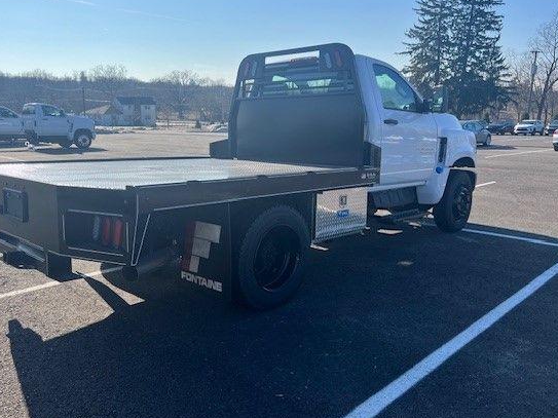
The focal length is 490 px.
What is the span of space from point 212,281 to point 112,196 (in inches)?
48.5

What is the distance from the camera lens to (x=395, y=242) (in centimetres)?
702

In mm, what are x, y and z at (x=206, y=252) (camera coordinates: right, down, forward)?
(-595, 351, 3987)

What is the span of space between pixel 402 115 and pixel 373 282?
2.18 meters

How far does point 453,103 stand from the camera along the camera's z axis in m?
52.6

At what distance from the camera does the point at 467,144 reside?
24.9 ft

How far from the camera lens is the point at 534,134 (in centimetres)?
4804

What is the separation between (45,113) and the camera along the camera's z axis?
79.7 feet

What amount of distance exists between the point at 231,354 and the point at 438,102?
4.62 m

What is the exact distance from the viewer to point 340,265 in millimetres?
5875

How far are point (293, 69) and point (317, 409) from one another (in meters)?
4.32

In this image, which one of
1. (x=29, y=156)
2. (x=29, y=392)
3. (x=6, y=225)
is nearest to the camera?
(x=29, y=392)

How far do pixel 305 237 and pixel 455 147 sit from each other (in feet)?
12.3

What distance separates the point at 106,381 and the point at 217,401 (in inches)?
30.8

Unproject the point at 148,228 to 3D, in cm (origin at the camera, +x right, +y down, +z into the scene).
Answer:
(-95, 14, 354)

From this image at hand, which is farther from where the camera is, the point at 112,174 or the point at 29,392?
the point at 112,174

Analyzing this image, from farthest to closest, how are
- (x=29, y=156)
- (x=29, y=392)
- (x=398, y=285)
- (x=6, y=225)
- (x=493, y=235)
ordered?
1. (x=29, y=156)
2. (x=493, y=235)
3. (x=398, y=285)
4. (x=6, y=225)
5. (x=29, y=392)

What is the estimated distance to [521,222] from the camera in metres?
8.66

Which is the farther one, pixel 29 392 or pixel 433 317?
pixel 433 317

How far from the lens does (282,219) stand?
4.33 m

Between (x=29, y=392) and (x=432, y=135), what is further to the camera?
(x=432, y=135)

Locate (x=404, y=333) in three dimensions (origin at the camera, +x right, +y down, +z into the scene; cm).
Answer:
(103, 102, 405)

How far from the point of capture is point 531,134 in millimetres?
47688
